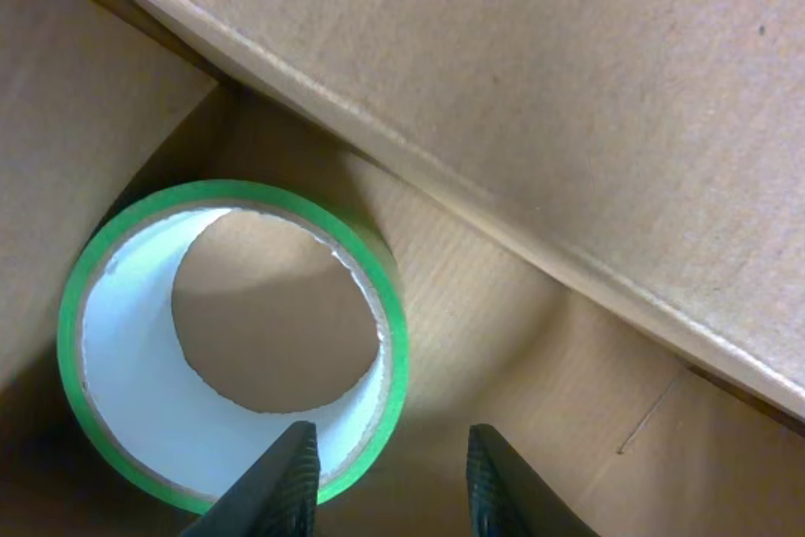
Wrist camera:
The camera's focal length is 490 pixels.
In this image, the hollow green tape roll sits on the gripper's left.
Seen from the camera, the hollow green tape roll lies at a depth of 13.7 cm.
